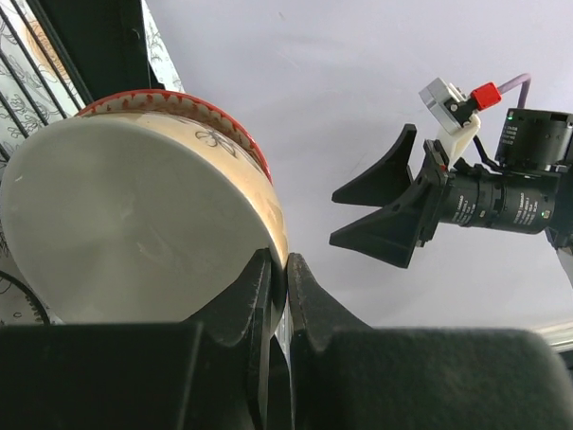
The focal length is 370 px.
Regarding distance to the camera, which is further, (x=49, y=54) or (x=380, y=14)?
(x=380, y=14)

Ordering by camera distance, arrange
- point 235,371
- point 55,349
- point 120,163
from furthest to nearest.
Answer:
point 120,163 > point 235,371 > point 55,349

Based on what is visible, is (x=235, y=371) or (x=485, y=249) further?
(x=485, y=249)

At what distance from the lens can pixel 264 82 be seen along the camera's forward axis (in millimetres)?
526

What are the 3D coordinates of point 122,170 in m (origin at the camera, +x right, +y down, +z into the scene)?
(-0.068, -0.018, 0.152)

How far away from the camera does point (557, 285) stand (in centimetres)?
73.8

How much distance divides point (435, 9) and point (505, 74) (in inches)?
5.58

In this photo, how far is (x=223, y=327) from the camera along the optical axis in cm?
7.6

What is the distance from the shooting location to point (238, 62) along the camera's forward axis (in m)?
0.51

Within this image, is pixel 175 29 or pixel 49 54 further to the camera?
pixel 175 29

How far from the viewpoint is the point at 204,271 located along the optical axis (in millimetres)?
181

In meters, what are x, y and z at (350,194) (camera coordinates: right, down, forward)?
(0.077, -0.024, 0.446)

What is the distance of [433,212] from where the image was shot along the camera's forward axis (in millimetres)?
333

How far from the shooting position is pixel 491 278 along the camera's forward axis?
2.369ft

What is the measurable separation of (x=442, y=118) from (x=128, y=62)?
25.8 centimetres

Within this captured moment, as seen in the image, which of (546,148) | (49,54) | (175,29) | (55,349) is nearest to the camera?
(55,349)

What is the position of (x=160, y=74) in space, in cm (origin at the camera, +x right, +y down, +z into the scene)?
(-14.5, -16.2, 42.5)

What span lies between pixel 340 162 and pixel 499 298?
18.02 inches

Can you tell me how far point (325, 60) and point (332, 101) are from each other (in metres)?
0.06

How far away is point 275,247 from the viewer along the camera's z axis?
130 mm

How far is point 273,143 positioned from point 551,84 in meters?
0.41

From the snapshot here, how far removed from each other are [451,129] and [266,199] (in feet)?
0.83

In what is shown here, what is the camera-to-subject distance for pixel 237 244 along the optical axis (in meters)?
0.17
